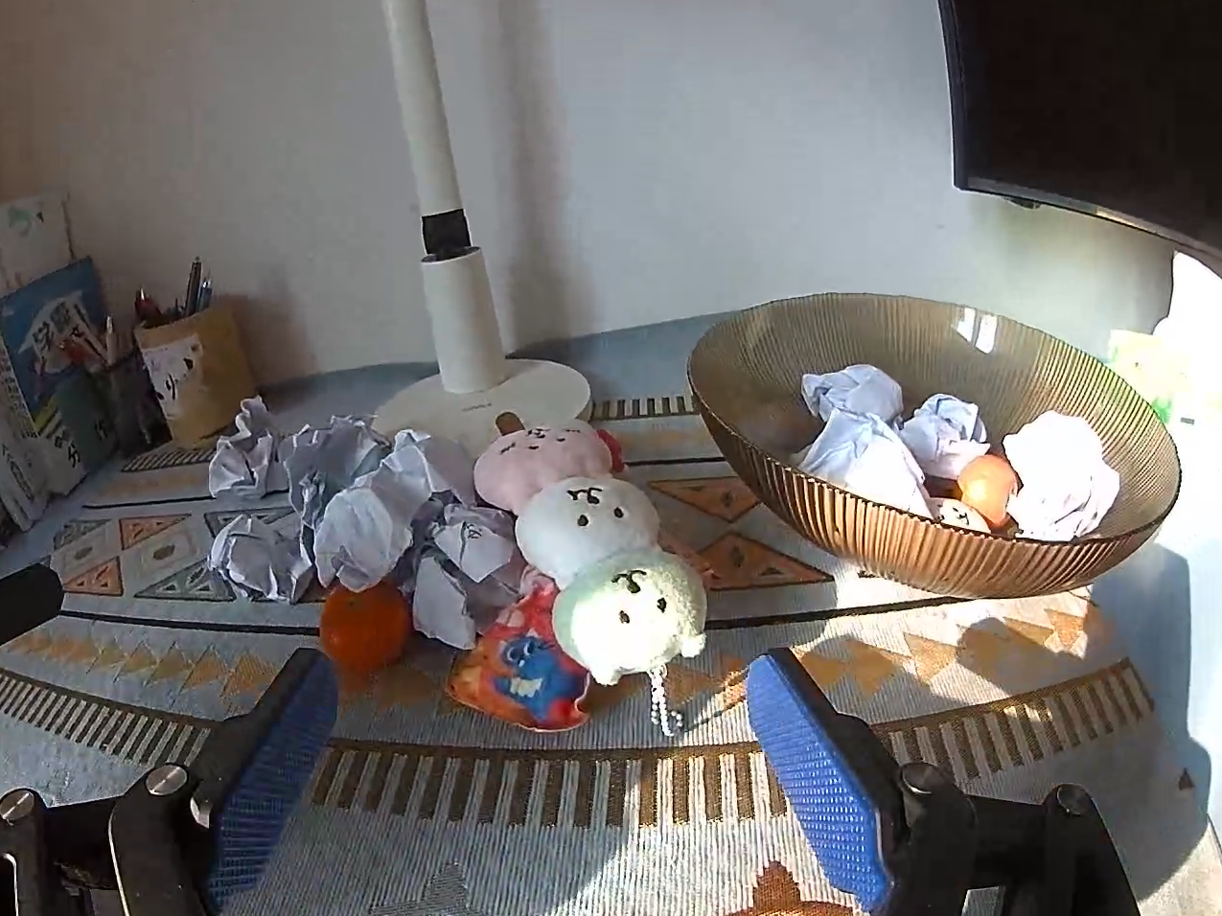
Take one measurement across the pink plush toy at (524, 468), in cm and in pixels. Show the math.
Real size ≈ 5.6 cm
Edge pixels: (476, 490), (603, 434)
Size in the image = √((603 − 476)² + (490 − 434)²) = 139 px
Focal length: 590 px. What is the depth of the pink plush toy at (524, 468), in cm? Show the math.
Depth = focal length × real size / size in the image = 590 × 5.6 / 139 = 23.8 cm
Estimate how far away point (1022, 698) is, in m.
0.164
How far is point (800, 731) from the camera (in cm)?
8.7
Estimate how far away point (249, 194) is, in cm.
43.1
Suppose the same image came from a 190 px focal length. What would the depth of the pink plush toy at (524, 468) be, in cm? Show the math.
Depth = focal length × real size / size in the image = 190 × 5.6 / 139 = 7.7 cm
